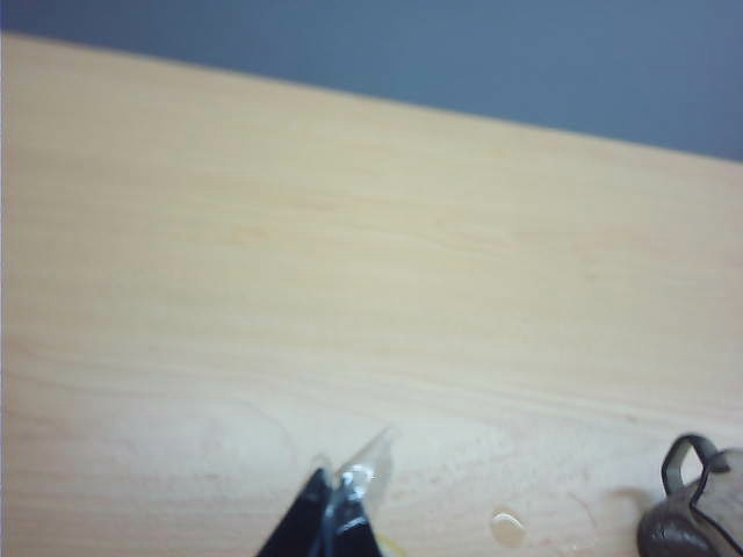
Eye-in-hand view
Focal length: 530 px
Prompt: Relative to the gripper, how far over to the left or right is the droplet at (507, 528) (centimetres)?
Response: It's 7.0 centimetres right.

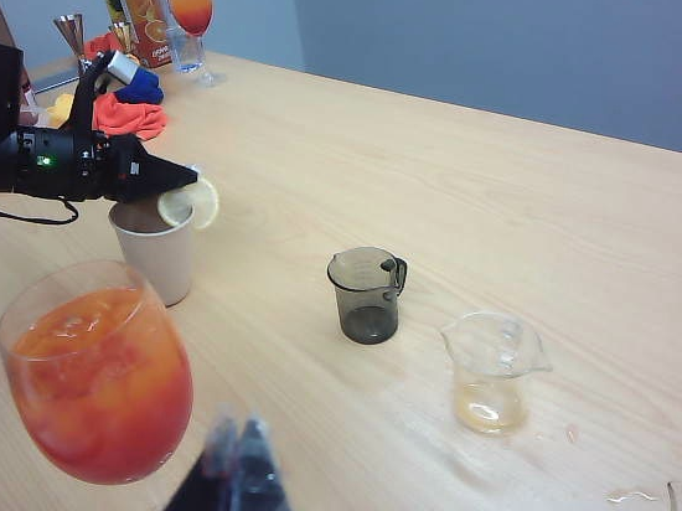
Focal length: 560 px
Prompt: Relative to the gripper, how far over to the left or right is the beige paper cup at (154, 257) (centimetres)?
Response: It's 12.5 centimetres left.

